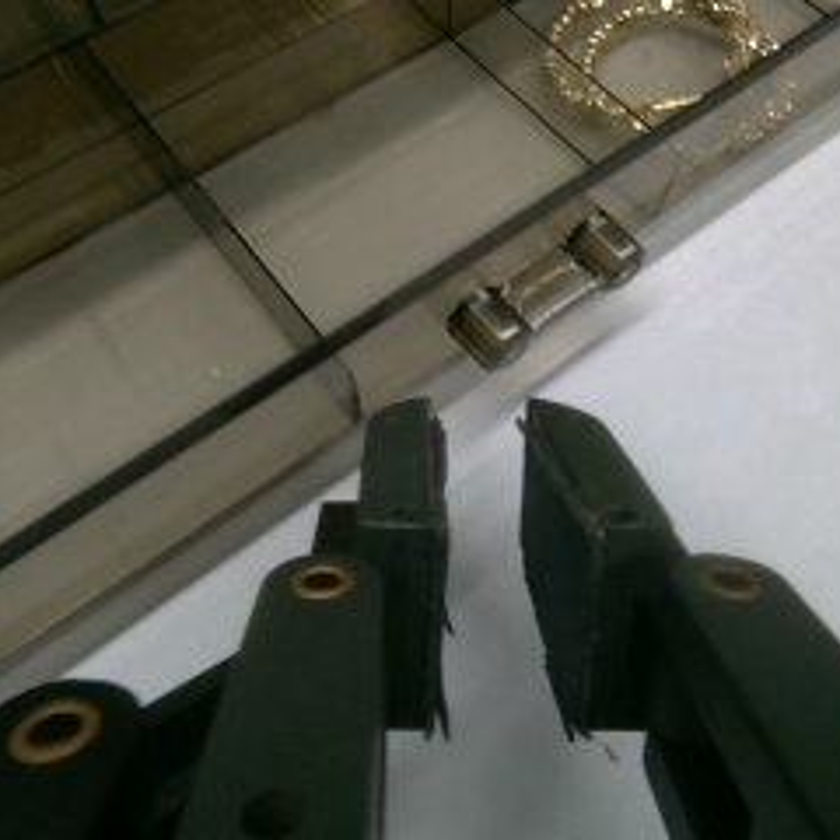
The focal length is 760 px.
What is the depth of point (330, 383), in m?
0.117
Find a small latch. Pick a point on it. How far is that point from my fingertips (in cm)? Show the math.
Where the fingertips would meet: at (464, 470), depth ≈ 11.4 cm
Small latch: at (505, 309), depth ≈ 12.2 cm
Forward = object depth − fingertip depth = 12.2 − 11.4 = 0.8 cm
Right of the fingertips ≈ 0.7 cm
Down from the fingertips ≈ -2.5 cm
Distance = √(forward² + right² + down²) = √(0.8² + 0.7² + (-2.5)²) = 2.7 cm
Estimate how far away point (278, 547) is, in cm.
12.6
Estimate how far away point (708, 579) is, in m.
0.068
